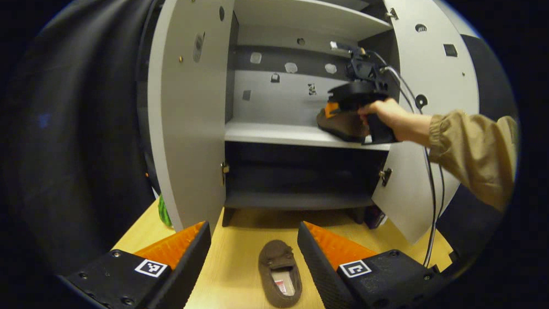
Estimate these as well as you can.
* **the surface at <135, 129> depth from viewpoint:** 57 centimeters
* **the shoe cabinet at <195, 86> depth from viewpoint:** 19 centimeters
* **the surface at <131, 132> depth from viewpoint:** 55 centimeters
